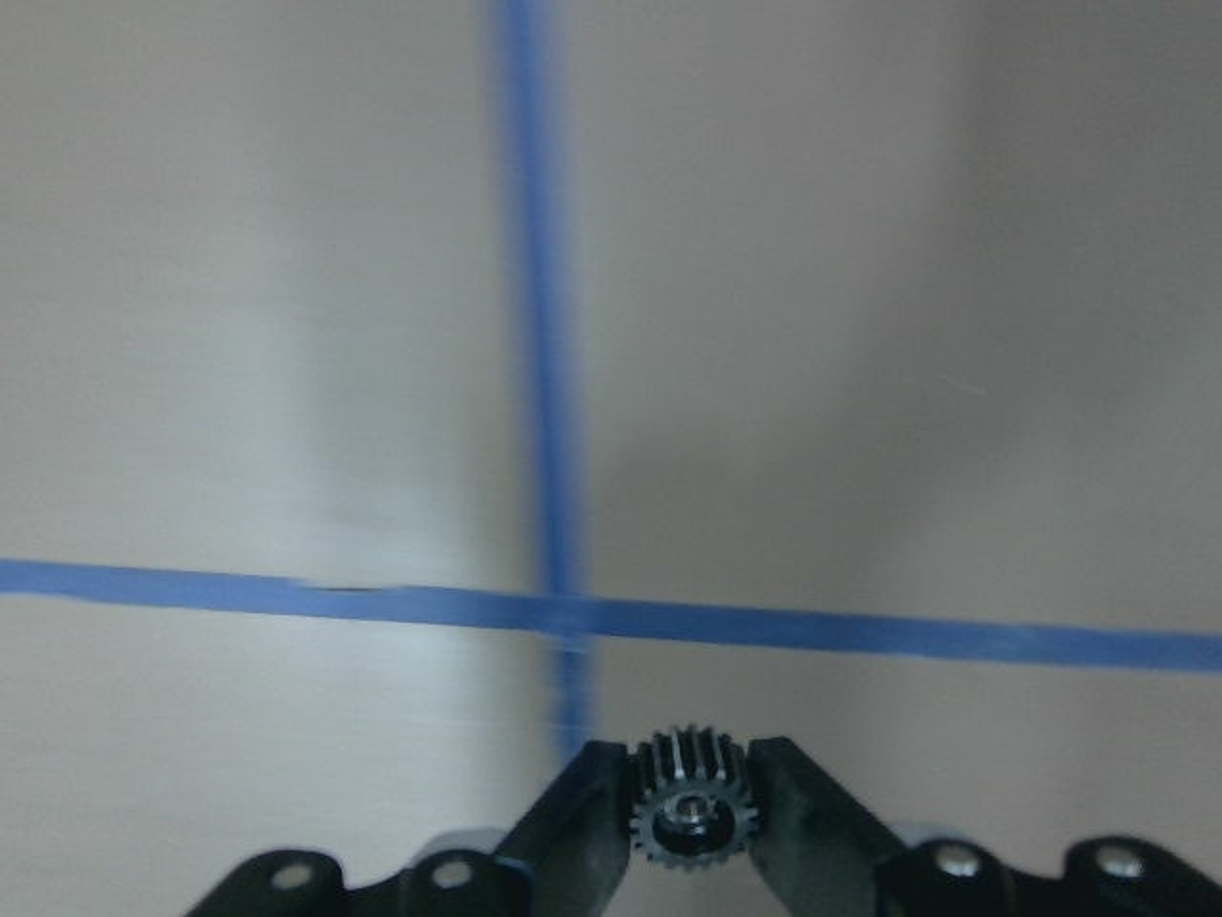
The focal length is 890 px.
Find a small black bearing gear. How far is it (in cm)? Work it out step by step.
Position in the image: (694, 810)
Edges: (634, 797), (751, 797)
Size in the image = 751 − 634 = 117 px
Real size ≈ 1.8 cm
Distance = focal length × real size / size in the image = 890 × 1.8 / 117 = 13.7 cm
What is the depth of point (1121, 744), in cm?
22.0
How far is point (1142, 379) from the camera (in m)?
0.19
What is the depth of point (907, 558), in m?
0.21
